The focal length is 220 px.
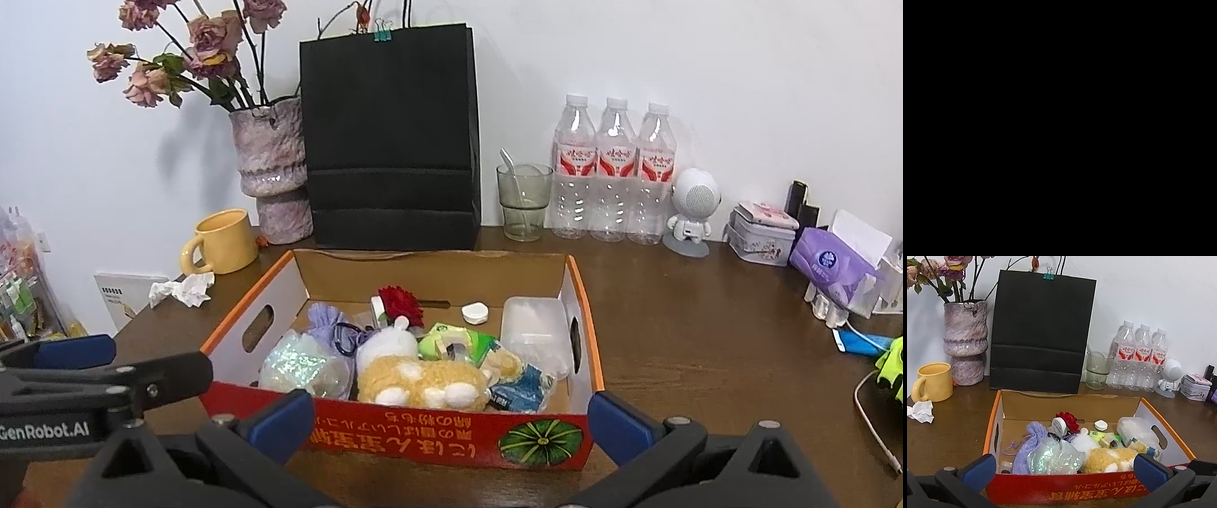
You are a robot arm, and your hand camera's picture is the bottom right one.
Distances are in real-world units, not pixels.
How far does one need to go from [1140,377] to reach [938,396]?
626mm

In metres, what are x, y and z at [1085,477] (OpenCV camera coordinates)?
(0.030, 0.121, 0.254)

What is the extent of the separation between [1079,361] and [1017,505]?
1.363 ft

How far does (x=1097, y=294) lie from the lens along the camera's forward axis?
25.15 inches

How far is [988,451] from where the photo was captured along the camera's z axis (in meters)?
0.27

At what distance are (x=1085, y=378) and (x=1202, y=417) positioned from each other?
428mm

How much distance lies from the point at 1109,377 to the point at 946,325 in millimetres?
524

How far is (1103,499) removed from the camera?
0.29 metres

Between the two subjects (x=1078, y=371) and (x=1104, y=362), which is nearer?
(x=1078, y=371)

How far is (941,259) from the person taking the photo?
1.716 ft

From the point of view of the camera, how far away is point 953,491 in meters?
0.07

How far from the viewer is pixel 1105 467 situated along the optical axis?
0.943 ft

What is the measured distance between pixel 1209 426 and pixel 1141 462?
0.60 metres

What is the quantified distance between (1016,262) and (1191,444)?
0.69 metres

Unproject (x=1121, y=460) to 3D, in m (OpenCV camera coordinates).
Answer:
(0.092, 0.120, 0.310)

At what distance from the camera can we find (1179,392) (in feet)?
2.55

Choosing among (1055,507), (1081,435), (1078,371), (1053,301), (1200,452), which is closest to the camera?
(1055,507)

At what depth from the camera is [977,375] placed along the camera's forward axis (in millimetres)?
609

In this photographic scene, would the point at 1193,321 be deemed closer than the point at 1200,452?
No

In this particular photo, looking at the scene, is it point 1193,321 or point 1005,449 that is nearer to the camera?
point 1005,449

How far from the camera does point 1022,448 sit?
0.34 m

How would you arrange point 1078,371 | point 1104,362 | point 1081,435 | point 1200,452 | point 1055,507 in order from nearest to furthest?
point 1055,507 → point 1081,435 → point 1200,452 → point 1078,371 → point 1104,362

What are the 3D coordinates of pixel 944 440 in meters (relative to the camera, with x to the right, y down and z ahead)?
(-0.233, 0.111, 0.369)
